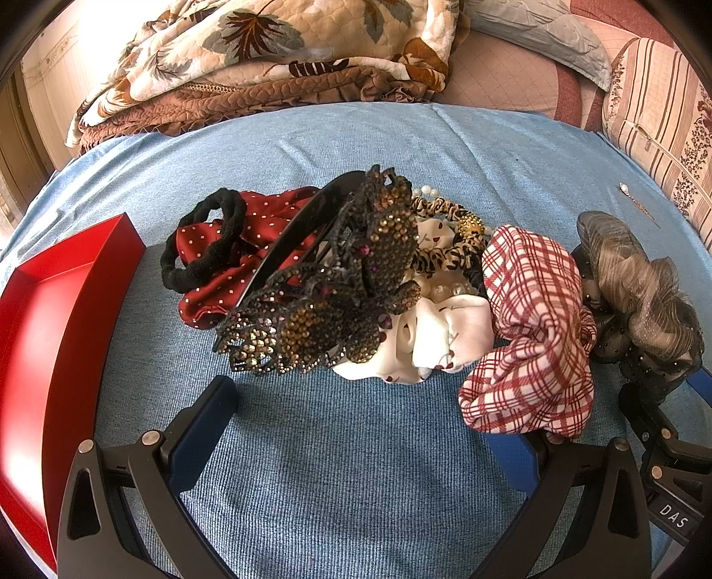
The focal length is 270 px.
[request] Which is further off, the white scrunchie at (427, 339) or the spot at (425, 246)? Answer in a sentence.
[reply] Checking the white scrunchie at (427, 339) against the spot at (425, 246), the farther from the camera turns out to be the spot at (425, 246).
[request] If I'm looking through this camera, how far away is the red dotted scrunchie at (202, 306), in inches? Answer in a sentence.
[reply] From the viewpoint of this photo, the red dotted scrunchie at (202, 306) is 4.3in away.
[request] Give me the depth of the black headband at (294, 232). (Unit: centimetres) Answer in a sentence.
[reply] The range from the camera to the black headband at (294, 232) is 9.3cm.
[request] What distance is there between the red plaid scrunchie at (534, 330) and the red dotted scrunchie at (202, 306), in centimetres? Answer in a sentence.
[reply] The red plaid scrunchie at (534, 330) and the red dotted scrunchie at (202, 306) sit about 12.5cm from each other.
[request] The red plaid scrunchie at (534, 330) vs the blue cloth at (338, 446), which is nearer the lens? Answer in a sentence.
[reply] Of the blue cloth at (338, 446) and the red plaid scrunchie at (534, 330), the one nearer the lens is the red plaid scrunchie.
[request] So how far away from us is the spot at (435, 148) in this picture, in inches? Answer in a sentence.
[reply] Seen from the camera, the spot at (435, 148) lies at a depth of 8.6in.
